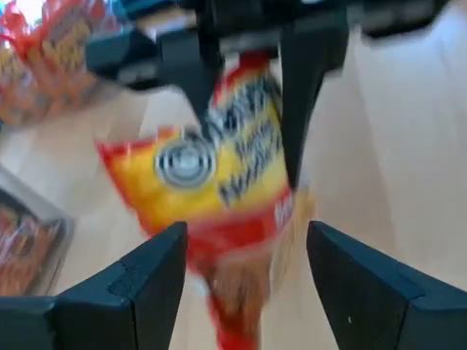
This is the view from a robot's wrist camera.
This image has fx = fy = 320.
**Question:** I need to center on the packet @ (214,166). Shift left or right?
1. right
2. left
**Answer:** 2

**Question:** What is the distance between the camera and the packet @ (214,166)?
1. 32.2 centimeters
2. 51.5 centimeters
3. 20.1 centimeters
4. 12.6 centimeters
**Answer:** 4

